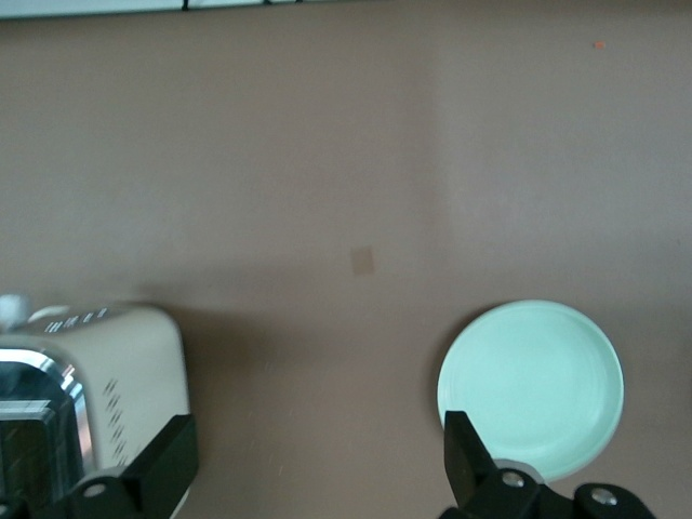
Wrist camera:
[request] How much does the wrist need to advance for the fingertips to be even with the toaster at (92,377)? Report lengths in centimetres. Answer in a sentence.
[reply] The fingertips would draw level with the toaster at (92,377) after a forward move of 15.4 cm.
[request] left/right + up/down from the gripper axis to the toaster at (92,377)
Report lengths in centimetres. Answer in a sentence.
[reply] Aligning the claw with the toaster at (92,377) in the gripper's frame takes 18.9 cm left and 4.0 cm down.
